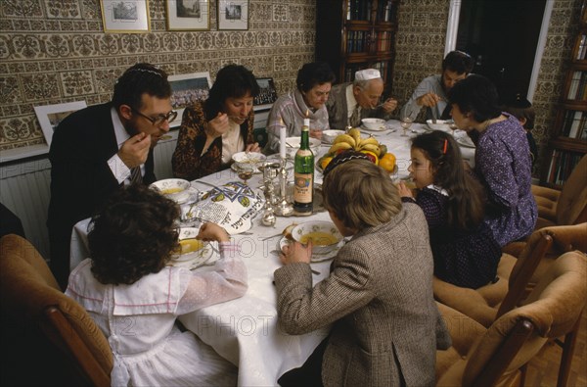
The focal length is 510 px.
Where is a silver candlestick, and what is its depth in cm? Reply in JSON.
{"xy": [283, 194], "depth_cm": 172.2}
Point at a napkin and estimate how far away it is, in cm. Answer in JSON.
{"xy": [227, 207], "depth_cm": 159.4}
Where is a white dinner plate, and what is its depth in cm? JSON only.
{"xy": [314, 256], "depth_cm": 141.4}
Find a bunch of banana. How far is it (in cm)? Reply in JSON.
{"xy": [355, 143], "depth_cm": 210.0}
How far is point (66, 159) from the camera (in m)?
1.775
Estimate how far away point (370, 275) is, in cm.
115.5
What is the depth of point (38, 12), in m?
2.265
